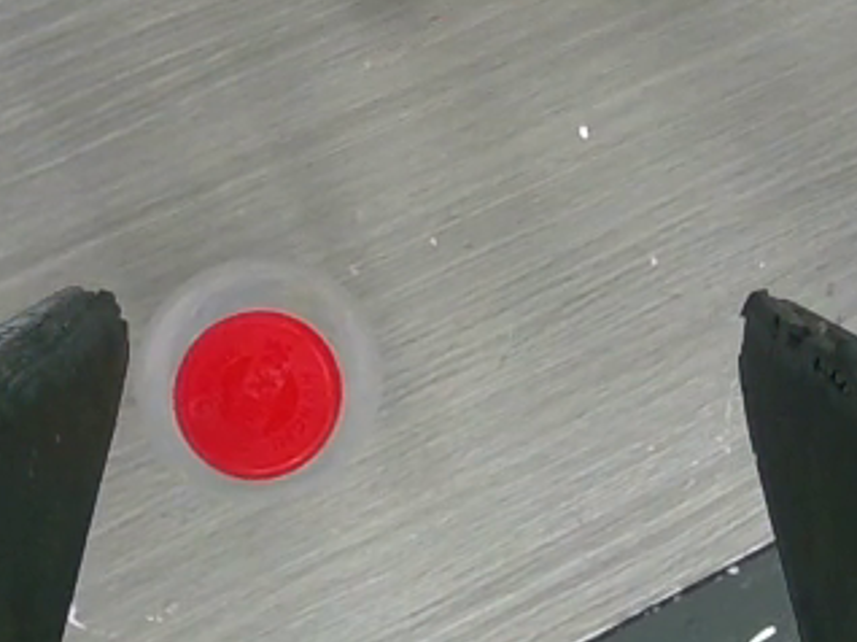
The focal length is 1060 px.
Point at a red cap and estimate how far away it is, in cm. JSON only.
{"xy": [257, 397], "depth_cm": 19.6}
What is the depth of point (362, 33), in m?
0.44
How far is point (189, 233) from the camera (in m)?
0.42
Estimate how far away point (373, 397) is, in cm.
42.3
